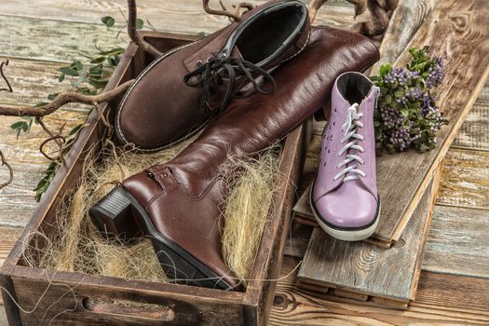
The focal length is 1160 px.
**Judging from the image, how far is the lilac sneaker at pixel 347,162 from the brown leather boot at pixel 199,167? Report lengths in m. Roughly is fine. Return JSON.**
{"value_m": 0.2}

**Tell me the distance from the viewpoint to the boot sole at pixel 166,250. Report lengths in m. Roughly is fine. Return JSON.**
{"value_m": 1.5}

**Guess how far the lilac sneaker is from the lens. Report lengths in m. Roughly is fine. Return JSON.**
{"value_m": 1.7}

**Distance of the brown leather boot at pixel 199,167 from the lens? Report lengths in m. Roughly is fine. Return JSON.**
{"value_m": 1.6}

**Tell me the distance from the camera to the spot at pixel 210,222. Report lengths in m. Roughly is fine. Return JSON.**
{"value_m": 1.6}

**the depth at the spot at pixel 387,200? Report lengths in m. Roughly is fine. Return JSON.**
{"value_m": 1.7}

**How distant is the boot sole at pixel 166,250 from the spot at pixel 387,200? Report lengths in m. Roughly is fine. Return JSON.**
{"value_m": 0.4}

